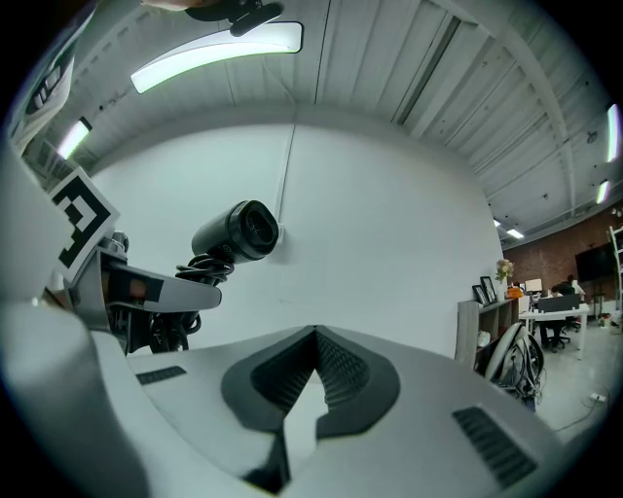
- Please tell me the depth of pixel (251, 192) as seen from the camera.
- About 642 mm.
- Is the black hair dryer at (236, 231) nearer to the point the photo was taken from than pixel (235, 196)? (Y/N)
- Y.
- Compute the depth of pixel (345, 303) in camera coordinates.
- About 553 mm.
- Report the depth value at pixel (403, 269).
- About 615 mm.
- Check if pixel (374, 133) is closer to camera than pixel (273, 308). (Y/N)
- N.
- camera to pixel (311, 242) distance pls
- About 605 mm.
